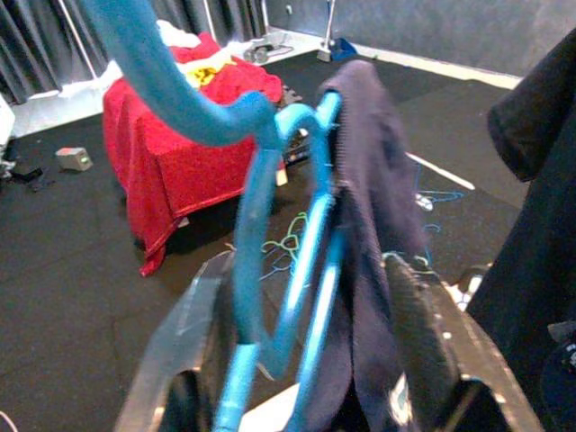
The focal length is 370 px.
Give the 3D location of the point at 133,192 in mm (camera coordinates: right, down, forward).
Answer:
(-478, -74, 1135)

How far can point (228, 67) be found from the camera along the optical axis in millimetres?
1191

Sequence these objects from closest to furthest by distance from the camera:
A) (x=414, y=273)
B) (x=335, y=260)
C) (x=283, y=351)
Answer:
(x=414, y=273), (x=283, y=351), (x=335, y=260)

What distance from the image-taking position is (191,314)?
7.6 cm

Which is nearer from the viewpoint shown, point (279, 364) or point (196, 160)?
point (279, 364)

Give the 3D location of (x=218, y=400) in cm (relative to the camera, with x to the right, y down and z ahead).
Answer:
(-1.5, 4.0, 8.0)

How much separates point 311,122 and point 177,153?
38.58 inches

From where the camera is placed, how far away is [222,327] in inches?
3.19

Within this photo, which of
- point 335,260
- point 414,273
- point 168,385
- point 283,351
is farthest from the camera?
point 335,260

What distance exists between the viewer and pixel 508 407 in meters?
0.060

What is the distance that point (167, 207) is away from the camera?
1131 mm

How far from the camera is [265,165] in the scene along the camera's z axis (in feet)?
0.308

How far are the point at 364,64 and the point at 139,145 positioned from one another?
3.285 feet

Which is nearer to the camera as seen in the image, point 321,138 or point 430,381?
point 430,381

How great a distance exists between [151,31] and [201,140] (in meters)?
0.018

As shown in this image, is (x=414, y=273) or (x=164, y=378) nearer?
(x=164, y=378)

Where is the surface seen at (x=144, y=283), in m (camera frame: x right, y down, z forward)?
(-0.458, 0.216, 1.171)

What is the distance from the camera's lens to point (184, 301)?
0.080 meters

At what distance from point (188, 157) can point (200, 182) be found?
88 millimetres

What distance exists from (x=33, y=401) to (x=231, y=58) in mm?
1173

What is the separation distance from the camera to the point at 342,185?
15.7 centimetres

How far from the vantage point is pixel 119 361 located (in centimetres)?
96.5

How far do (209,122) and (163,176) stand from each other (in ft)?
3.473
